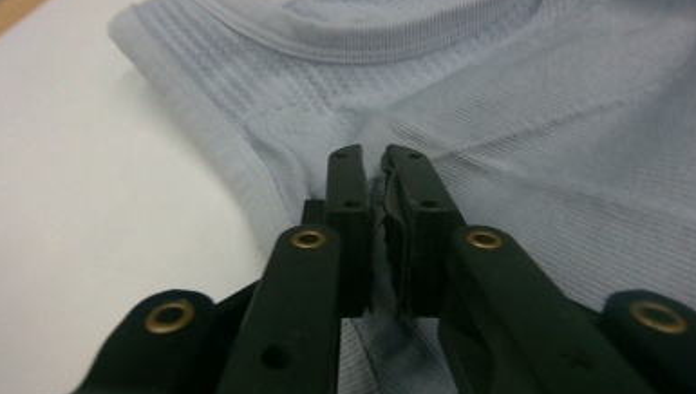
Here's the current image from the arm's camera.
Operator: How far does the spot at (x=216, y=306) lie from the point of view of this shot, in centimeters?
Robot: 6.3 cm
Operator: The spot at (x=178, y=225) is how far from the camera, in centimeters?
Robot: 13.0 cm
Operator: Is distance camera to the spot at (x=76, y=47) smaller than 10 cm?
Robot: No
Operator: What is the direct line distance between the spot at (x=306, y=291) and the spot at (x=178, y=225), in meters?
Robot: 0.085 m
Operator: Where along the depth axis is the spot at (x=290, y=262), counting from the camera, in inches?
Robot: 2.7 in
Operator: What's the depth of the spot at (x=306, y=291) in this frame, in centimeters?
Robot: 6.2 cm
